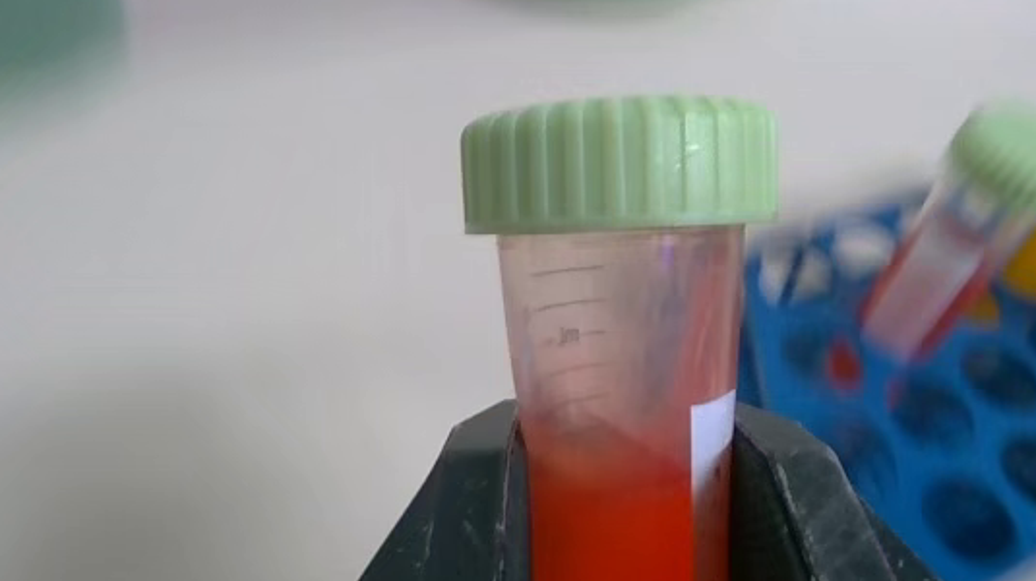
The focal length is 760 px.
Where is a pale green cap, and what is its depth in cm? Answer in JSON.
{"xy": [630, 163], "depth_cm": 6.9}
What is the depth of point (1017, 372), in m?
0.250
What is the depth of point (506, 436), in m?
0.085
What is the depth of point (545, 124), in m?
0.071
